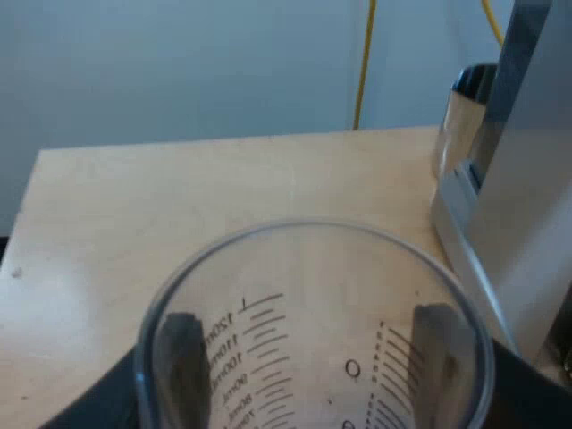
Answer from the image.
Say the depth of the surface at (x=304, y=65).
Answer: about 40.0 inches
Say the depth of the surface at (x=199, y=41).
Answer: about 38.1 inches
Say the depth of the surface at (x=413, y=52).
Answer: about 39.6 inches
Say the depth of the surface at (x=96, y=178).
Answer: about 20.4 inches
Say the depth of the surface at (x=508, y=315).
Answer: about 13.2 inches
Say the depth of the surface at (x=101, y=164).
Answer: about 20.9 inches
